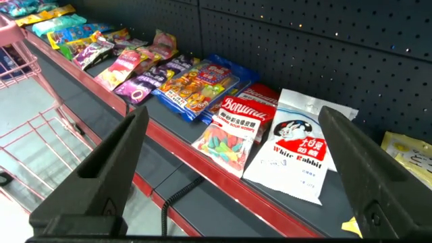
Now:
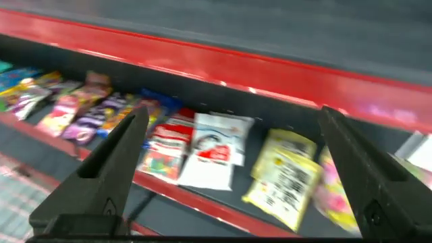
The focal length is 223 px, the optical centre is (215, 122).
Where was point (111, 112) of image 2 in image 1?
[171, 74]
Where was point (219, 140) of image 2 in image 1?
[312, 130]
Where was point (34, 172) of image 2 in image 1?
[87, 131]
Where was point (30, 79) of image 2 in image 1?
[100, 33]
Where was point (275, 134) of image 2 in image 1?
[396, 140]
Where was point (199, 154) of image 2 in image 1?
[280, 143]
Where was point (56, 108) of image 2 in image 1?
[117, 62]
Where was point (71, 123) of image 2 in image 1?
[128, 79]
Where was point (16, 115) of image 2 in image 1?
[80, 64]
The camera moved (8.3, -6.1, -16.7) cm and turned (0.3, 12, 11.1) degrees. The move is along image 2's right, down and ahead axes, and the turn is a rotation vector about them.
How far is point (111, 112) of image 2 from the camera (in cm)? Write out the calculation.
In image 1: (171, 74)
Lens distortion: small
With the camera's turn undone = (171, 74) rotated by (-0.3, -12, -11.1) degrees = (111, 87)
Parallax in y = 87 - 112 = -25 px
Pixels from centre = 87 - 122 = -35 px
Depth = (focal length · move down - pixels from centre · move ahead) / parallax = (223 · (-6.1) - (-35) · (-16.7)) / (-25) = (-1360.3 - 584.5) / (-25) = -1944.8 / (-25) = 77.8 cm
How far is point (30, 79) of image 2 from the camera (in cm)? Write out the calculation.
In image 1: (100, 33)
Lens distortion: small
With the camera's turn undone = (100, 33) rotated by (-0.3, -12, -11.1) degrees = (15, 53)
Parallax in y = 53 - 79 = -26 px
Pixels from centre = 53 - 122 = -69 px
Depth = (focal length · move down - pixels from centre · move ahead) / parallax = (223 · (-6.1) - (-69) · (-16.7)) / (-26) = (-1360.3 - 1152.3) / (-26) = -2512.6 / (-26) = 96.6 cm
